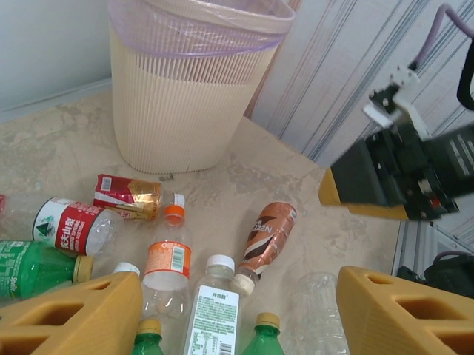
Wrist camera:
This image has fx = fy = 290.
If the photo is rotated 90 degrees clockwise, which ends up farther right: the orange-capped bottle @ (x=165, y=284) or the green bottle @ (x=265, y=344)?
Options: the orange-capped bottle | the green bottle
the orange-capped bottle
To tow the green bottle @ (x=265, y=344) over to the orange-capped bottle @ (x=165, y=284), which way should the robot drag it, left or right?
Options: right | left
left
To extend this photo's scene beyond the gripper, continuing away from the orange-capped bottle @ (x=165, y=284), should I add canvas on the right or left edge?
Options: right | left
right
